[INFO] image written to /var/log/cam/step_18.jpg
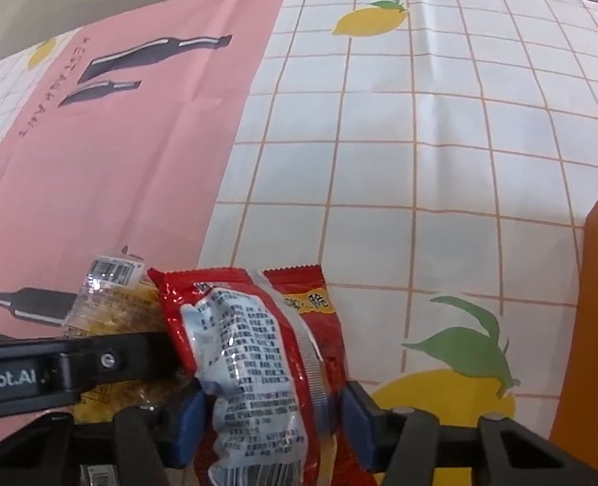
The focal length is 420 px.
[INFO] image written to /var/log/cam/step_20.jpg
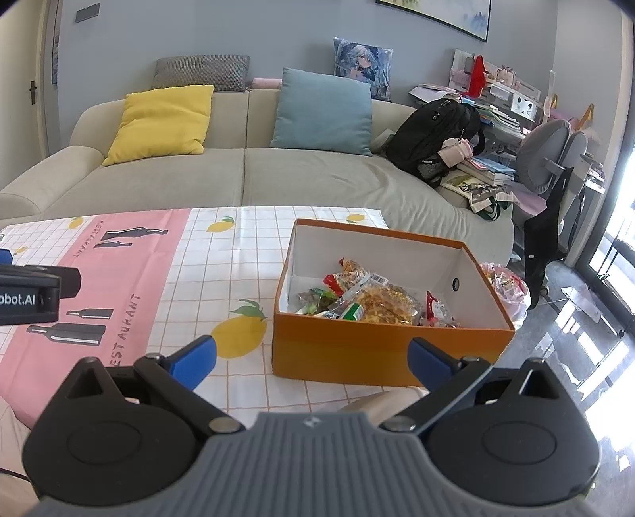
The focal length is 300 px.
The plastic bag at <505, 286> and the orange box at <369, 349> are 793 mm apart.
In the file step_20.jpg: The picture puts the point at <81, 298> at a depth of 413 mm.
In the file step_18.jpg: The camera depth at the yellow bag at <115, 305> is 163 mm.
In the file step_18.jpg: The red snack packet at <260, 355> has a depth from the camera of 127 mm.
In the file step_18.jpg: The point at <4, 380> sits 84 mm from the camera.
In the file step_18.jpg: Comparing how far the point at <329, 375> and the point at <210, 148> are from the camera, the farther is the point at <210, 148>.
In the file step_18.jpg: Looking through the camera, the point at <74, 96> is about 365 mm away.
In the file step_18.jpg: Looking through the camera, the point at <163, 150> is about 292 mm away.
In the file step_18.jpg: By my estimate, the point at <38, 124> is 360 mm from the camera.
